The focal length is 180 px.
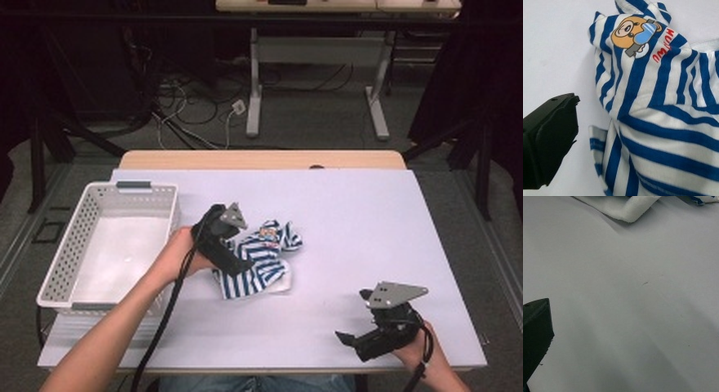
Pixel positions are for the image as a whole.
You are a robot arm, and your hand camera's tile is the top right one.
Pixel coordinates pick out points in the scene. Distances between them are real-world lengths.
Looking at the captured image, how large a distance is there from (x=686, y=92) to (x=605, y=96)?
65 millimetres

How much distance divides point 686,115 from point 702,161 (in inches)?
1.28

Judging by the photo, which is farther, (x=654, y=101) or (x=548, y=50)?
(x=548, y=50)

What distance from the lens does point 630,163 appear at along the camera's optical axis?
13.9cm

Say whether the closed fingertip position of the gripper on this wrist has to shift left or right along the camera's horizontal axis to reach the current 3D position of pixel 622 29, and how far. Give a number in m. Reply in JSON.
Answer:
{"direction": "left", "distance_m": 0.023}

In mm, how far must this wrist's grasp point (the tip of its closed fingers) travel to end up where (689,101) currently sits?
38

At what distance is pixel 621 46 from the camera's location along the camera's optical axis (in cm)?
12.8

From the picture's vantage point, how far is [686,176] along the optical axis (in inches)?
4.31

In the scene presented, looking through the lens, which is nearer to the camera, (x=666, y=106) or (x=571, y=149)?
(x=666, y=106)

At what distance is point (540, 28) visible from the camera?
0.772 feet

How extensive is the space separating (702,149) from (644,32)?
0.093 meters

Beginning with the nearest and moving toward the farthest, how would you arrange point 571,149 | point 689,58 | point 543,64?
1. point 689,58
2. point 571,149
3. point 543,64

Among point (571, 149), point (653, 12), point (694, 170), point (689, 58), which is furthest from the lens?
point (571, 149)

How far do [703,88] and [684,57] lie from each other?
37 mm

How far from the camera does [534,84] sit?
0.696 feet

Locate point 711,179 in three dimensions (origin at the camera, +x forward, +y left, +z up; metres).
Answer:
(0.109, -0.059, -0.054)

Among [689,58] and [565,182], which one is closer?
[689,58]

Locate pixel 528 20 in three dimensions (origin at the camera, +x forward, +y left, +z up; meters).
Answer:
(0.242, 0.117, 0.099)

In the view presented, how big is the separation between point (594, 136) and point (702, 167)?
3.21 inches

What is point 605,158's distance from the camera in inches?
5.71

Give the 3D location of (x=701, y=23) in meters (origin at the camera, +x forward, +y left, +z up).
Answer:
(0.197, -0.094, 0.088)

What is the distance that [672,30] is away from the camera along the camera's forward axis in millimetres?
133

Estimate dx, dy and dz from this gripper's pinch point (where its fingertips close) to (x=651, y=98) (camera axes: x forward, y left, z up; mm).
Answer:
(9, 3, 7)

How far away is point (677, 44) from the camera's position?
13.2 cm

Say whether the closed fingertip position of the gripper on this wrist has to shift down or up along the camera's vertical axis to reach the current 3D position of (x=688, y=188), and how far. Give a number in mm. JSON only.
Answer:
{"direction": "down", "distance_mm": 50}

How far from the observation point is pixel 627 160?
0.462 ft

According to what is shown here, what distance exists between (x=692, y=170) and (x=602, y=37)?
0.388ft
